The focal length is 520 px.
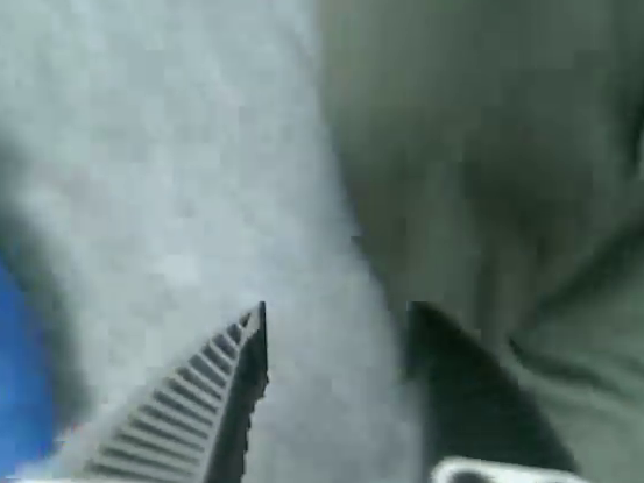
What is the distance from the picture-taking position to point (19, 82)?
0.158 meters

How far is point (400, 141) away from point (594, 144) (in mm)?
64

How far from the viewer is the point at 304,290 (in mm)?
181

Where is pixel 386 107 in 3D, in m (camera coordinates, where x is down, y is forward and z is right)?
(-0.043, 0.168, 0.020)

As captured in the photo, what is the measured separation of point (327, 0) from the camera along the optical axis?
0.159 meters

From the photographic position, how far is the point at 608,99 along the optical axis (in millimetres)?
172

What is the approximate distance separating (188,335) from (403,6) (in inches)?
5.02

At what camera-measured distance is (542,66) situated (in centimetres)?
16.8

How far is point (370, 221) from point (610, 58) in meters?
0.091

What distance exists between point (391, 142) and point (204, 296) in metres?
0.081

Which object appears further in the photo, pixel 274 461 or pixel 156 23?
pixel 274 461

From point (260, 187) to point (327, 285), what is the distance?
41mm

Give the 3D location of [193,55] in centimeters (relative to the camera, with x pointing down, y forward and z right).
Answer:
(-5.7, 16.0, -3.9)

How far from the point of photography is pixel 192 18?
0.517 ft

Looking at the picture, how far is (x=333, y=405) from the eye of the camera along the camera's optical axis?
19.3 centimetres

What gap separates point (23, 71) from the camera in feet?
0.515

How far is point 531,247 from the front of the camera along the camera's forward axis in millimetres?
183

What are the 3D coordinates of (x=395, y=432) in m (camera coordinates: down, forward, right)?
(0.072, 0.199, 0.027)

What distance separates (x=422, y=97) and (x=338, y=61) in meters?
0.029
